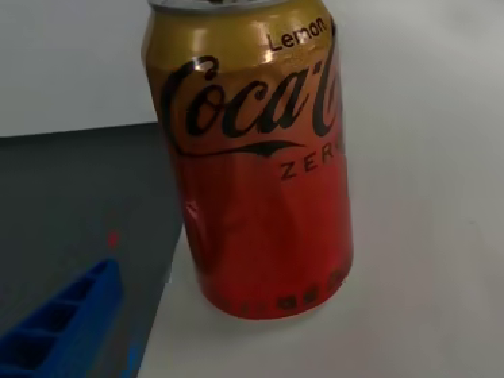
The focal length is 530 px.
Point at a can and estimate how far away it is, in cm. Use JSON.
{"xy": [246, 93], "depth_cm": 15.3}
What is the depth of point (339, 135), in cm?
18.7
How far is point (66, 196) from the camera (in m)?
1.734
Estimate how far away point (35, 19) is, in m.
1.794
